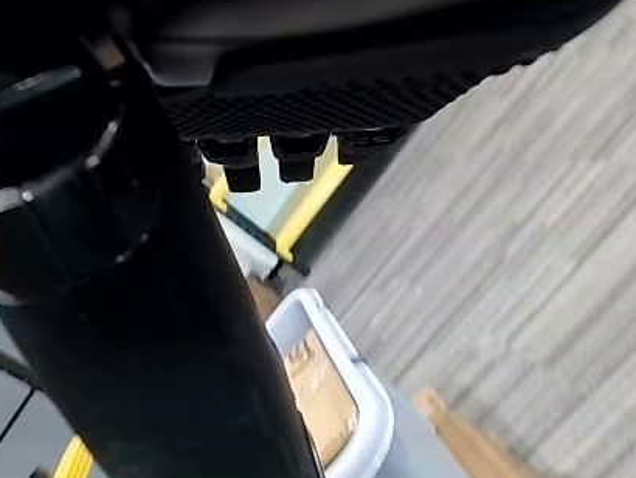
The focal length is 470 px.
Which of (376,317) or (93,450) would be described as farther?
(376,317)

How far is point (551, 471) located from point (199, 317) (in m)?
0.891

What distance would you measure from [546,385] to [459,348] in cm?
25.4

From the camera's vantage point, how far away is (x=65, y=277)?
50mm

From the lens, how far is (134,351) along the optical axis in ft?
0.185

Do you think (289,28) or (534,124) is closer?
(289,28)

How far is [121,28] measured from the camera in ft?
0.156

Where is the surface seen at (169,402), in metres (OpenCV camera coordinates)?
(-0.021, 0.023, 0.061)

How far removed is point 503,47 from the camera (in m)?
0.057

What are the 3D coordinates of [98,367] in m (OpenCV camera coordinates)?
(-0.028, 0.016, 0.056)

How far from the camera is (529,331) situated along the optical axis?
0.991 meters

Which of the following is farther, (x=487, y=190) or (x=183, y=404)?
(x=487, y=190)

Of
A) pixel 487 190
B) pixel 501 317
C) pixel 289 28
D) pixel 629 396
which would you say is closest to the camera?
pixel 289 28

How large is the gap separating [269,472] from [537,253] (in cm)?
115.3

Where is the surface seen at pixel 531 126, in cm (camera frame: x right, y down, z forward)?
(59.0, -30.7, 148.3)

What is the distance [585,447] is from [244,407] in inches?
34.11

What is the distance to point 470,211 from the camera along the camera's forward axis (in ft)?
4.791

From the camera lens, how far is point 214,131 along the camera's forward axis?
0.073 meters

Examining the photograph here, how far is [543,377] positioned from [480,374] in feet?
0.472

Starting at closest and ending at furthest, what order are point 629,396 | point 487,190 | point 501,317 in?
point 629,396
point 501,317
point 487,190

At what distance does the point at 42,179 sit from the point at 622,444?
0.882 metres

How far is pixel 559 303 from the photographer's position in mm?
981

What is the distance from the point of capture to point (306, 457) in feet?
0.270
